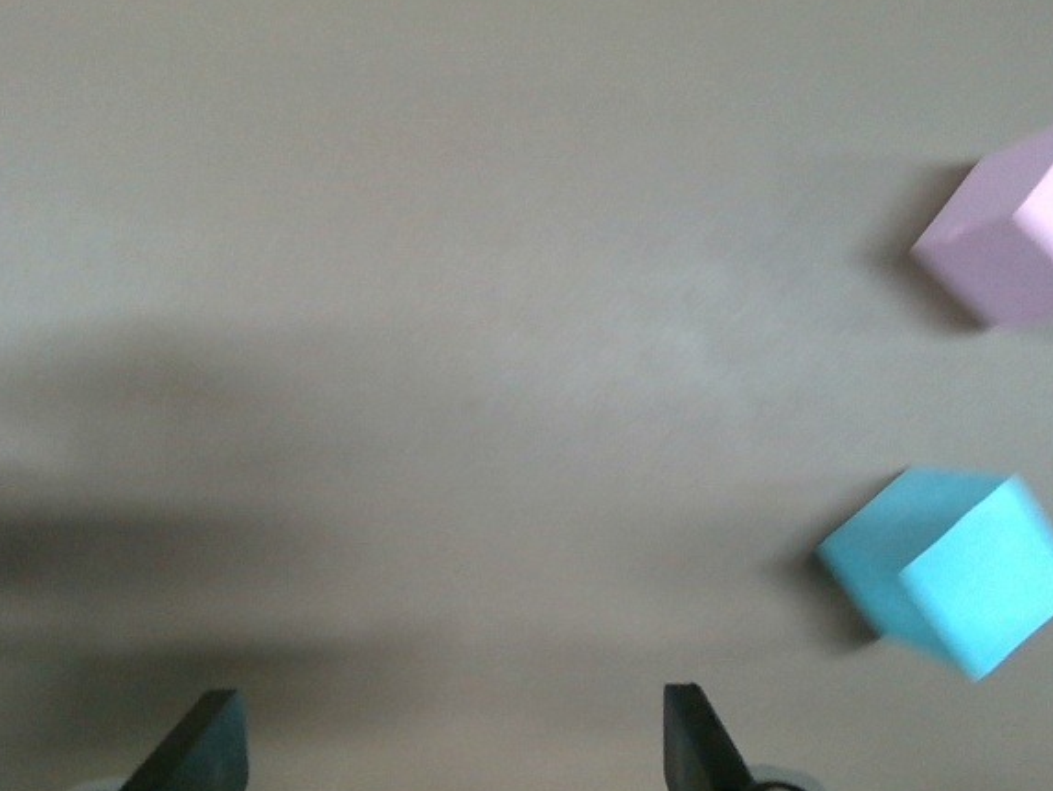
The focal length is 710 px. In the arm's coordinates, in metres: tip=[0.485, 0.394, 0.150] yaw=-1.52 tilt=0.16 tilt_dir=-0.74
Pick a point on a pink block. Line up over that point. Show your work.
Pink block: pixel (1004, 243)
Spot straight below the gripper: (437, 570)
Offset right in the image ≈ 0.240 m
Offset up in the image ≈ 0.138 m
Image right, in the arm's axes = (cos(yaw), sin(yaw)) = (cos(-1.52), sin(-1.52)) = (0.051, -0.999)
Image up, in the arm's axes = (-sin(yaw), cos(yaw)) = (0.999, 0.051)
Move = offset right · image right + offset up · image up = 0.240 · (0.051, -0.999) + 0.138 · (0.999, 0.051) = (0.150, -0.233) m
New position = tip + move = (0.485, 0.394) + (0.150, -0.233) = (0.635, 0.161) m
Distance to move = √(0.150² + (-0.233)²) = 0.277 m
Lined up before the move (within 0.02 m)? 0.277 ≥ 0.02, so no
